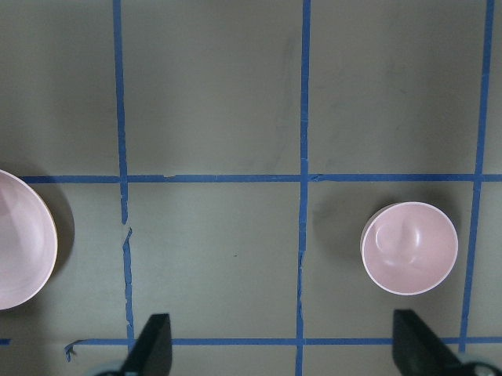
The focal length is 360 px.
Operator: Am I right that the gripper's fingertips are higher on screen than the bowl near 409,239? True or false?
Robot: false
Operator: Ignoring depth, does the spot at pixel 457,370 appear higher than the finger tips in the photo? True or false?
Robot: false
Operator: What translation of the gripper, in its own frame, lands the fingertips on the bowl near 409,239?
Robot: 20.1 centimetres right / 4.7 centimetres down / 34.2 centimetres forward
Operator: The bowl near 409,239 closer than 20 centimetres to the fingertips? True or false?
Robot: false
